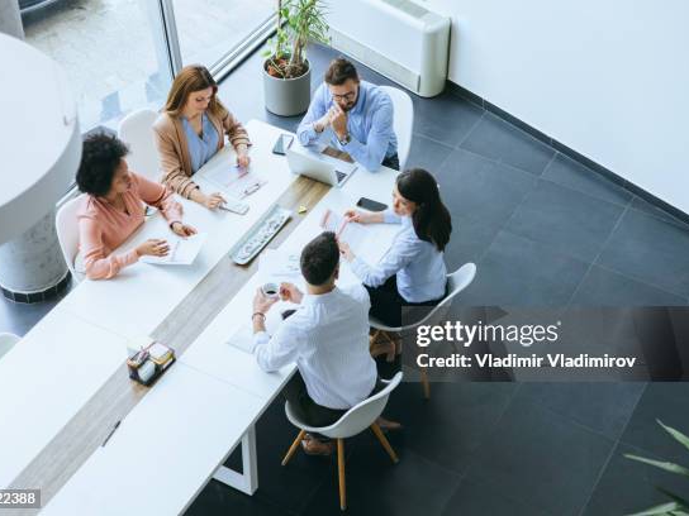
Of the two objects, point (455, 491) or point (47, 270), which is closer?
point (455, 491)

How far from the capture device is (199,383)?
11.9 ft

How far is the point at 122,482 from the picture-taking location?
3.28 m

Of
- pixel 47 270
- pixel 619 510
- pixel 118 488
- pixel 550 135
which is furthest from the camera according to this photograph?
pixel 550 135

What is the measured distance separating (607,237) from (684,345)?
0.89 metres

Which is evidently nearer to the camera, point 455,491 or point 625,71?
point 455,491

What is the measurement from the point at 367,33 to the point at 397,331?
9.61 feet

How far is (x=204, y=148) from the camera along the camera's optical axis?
187 inches

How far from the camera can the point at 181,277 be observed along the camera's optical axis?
4091 mm

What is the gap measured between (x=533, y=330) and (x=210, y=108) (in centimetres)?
220

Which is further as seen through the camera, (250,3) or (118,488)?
(250,3)

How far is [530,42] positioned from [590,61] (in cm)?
47

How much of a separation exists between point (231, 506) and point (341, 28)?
407 cm

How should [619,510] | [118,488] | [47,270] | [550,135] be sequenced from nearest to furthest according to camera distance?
[118,488] < [619,510] < [47,270] < [550,135]

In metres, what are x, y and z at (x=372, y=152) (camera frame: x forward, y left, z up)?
(4.61, -0.15, 0.55)

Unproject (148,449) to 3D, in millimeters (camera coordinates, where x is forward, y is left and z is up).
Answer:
(3388, 752, -737)

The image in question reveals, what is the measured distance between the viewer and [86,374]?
364 cm

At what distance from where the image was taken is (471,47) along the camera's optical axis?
635 centimetres

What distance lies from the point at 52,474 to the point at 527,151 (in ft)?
13.3

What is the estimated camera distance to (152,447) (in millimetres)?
3398

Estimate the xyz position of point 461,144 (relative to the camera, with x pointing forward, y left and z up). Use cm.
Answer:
(623, -82, 80)

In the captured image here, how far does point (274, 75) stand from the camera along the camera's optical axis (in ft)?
20.7

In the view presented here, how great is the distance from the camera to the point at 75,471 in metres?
3.31
